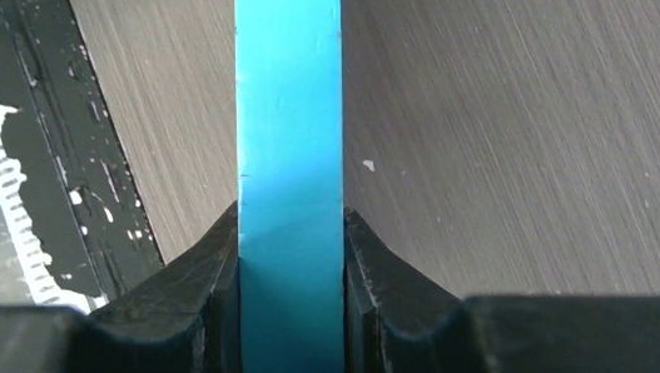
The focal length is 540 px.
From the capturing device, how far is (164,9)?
438 millimetres

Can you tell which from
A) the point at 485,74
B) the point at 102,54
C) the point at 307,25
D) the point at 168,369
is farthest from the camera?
the point at 102,54

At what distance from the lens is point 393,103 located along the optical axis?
0.422 metres

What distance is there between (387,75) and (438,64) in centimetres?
4.0

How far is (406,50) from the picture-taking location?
41.7 cm

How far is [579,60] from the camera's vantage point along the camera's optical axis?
402mm

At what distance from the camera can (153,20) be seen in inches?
17.34

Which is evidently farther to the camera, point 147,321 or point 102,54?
point 102,54

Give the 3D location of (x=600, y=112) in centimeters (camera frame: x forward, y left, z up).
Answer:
(40.4, -19.9, 5.5)

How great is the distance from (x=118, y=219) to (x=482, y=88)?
319 millimetres

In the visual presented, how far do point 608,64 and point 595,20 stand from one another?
34 millimetres

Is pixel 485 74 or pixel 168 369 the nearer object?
pixel 168 369

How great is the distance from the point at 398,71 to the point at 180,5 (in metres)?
0.188

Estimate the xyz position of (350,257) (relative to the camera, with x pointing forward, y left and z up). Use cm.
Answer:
(10.8, -0.4, -1.4)

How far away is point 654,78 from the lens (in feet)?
1.301

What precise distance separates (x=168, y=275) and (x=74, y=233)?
0.418 metres

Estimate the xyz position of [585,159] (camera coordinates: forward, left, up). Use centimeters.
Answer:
(40.8, -18.9, 2.1)

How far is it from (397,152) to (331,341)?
1.088 feet

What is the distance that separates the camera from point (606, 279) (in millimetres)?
415

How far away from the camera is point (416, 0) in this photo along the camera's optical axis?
41.2cm

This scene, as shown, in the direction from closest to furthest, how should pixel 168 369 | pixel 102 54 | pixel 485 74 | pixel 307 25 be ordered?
pixel 168 369 < pixel 307 25 < pixel 485 74 < pixel 102 54

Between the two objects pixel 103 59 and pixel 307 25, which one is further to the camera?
pixel 103 59

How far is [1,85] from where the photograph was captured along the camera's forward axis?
45.9cm
